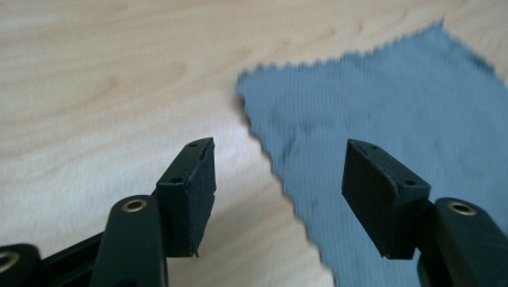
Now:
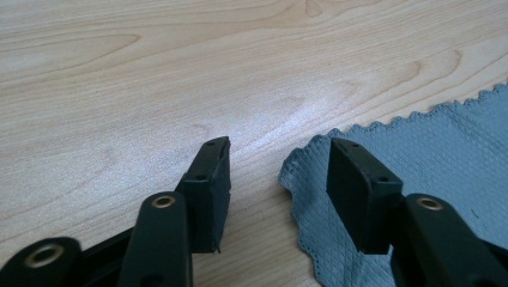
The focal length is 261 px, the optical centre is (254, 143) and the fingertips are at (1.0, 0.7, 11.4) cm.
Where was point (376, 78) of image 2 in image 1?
[302, 35]
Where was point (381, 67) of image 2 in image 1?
[306, 29]
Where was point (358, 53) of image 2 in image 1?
[290, 20]
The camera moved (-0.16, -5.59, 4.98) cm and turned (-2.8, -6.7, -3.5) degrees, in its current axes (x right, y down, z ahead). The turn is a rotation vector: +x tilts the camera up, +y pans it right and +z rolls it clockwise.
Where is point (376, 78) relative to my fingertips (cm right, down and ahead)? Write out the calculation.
Match in image 1: (302, 35)
Lens distortion: small
With the camera's turn undone = (302, 35) rotated by (2.8, 6.7, 3.5) degrees = (343, 20)
Shift in y = 20 - 78 = -58 px
Pixels from centre = 20 - 143 = -123 px
Depth = (focal length · move down - pixels from centre · move ahead) / shift = (261 · (-5.59) - (-123) · 4.98) / (-58) = (-1458.99 - (-612.54)) / (-58) = -846.45 / (-58) = 14.6 cm
Right of the camera = (x - centre x) · depth / focal length = (376 - 254) · 14.6 / 261 = 6.8 cm
Down from the camera = (y - centre y) · depth / focal length = (78 - 143) · 14.6 / 261 = -3.6 cm
From the fingertips = (right, down, depth) - fingertips = (6.8, -3.6, 14.6) - (1.0, 0.7, 11.4) = (5.8, -4.3, 3.2) cm
Between the fingers? no
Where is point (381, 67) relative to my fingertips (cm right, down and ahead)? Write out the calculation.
Match in image 1: (306, 29)
Lens distortion: small
With the camera's turn undone = (306, 29) rotated by (2.8, 6.7, 3.5) degrees = (348, 14)
Shift in y = 14 - 67 = -53 px
Pixels from centre = 14 - 143 = -129 px
Depth = (focal length · move down - pixels from centre · move ahead) / shift = (261 · (-5.59) - (-129) · 4.98) / (-53) = (-1458.99 - (-642.42)) / (-53) = -816.57 / (-53) = 15.4 cm
Right of the camera ≈ 7.6 cm
Down from the camera ≈ -4.6 cm
From the fingertips = (right, down, depth) - fingertips = (7.6, -4.6, 15.4) - (1.0, 0.7, 11.4) = (6.6, -5.3, 4.0) cm
Between the fingers? no
